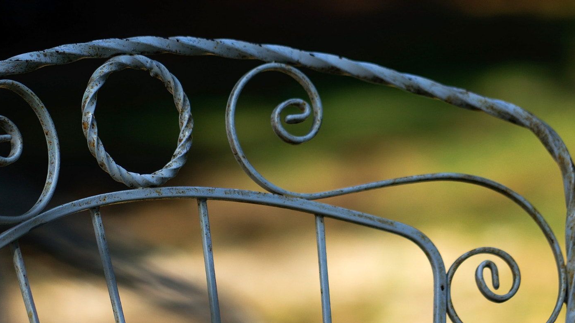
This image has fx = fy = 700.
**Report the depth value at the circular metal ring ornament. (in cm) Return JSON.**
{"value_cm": 45.2}

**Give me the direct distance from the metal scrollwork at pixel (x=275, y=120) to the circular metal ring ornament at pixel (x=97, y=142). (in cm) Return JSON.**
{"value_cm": 12.1}

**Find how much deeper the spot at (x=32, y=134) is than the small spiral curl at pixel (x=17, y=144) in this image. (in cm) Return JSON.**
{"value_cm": 27.2}

